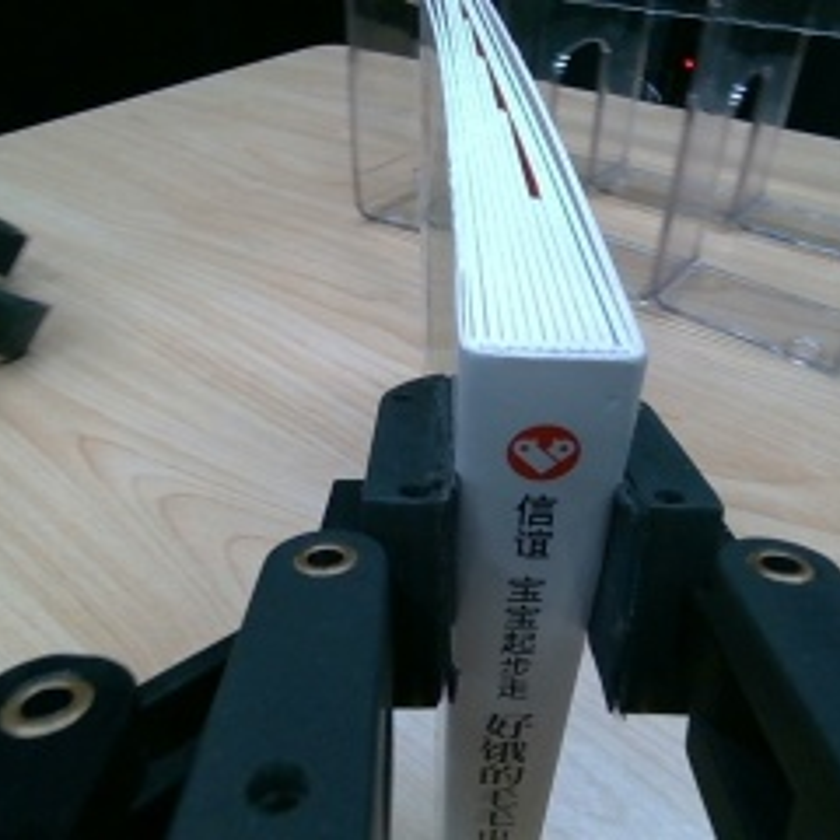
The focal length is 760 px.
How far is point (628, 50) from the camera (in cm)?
37.7
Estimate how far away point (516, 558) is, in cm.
8.1
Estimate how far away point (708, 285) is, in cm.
32.7
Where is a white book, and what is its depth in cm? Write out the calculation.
Pixel: (547, 383)
Edge pixels: (456, 420), (635, 415)
Size in pixels = sqrt((635 - 456)**2 + (420 - 415)**2) = 179 px
Physical size ~ 1.7 cm
Distance from the camera = focal length * physical size / size in pixels = 760 * 1.7 / 179 = 7.2 cm
